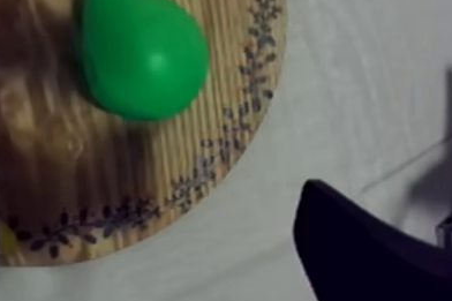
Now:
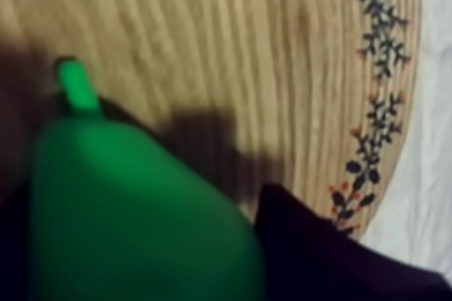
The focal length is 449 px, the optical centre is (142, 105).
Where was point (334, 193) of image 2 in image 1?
[245, 48]
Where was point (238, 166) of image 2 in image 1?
hidden
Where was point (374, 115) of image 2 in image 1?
[259, 0]
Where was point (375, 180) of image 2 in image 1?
[272, 43]
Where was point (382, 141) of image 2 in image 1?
[269, 17]
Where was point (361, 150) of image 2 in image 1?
[256, 21]
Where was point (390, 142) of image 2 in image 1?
[275, 18]
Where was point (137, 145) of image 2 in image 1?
out of view
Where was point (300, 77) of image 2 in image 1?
out of view
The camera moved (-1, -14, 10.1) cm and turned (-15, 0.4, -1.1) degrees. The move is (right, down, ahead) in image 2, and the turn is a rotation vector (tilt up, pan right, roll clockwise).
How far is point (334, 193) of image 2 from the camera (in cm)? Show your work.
In image 1: (245, 48)
Lens distortion: too large to triangulate
Estimated depth ~ 16.0 cm
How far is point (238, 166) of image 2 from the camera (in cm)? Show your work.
In image 1: hidden, so can't triangulate
Estimated depth ~ 15.1 cm
